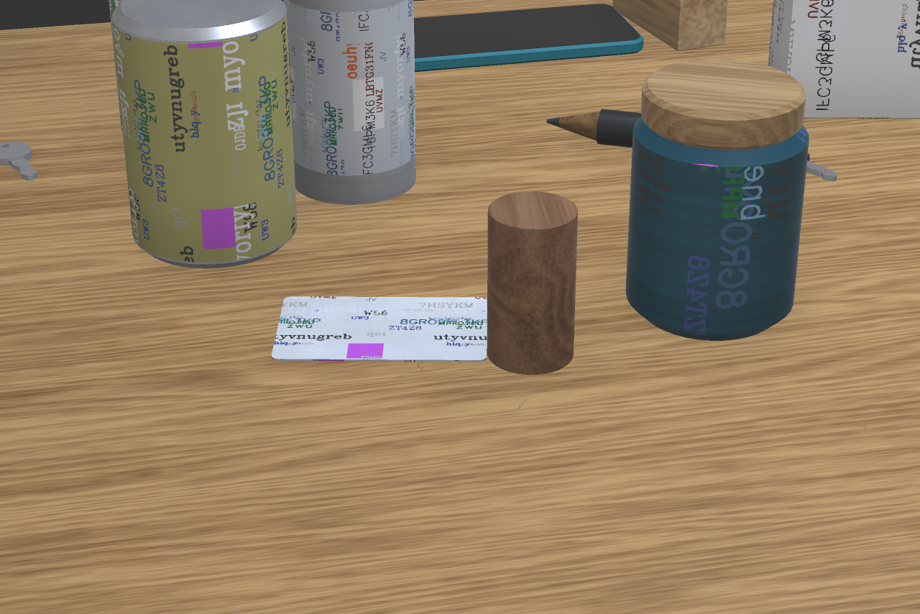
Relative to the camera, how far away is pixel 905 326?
0.741 meters

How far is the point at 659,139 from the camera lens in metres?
0.703

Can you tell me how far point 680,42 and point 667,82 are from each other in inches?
12.94

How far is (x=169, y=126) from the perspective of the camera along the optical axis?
0.756 metres

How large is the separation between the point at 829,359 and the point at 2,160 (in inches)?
16.59

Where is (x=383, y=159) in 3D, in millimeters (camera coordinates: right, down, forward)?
(-36, -69, 842)

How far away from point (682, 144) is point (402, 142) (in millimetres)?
190

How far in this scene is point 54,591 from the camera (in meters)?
0.583

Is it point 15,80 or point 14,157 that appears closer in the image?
point 14,157

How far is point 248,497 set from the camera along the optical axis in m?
0.631

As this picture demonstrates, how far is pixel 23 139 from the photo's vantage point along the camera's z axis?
0.921 metres

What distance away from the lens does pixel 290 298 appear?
0.763 meters

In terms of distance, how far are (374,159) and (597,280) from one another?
130 millimetres

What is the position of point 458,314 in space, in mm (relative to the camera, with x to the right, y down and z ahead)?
(0, 3, 749)

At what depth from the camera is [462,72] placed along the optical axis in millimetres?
1005

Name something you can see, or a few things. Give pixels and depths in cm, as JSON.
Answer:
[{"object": "cylinder", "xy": [531, 282], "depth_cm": 68.7}, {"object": "jar", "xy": [716, 198], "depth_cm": 69.5}]

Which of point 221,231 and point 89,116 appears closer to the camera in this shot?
point 221,231

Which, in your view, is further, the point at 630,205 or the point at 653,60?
the point at 653,60
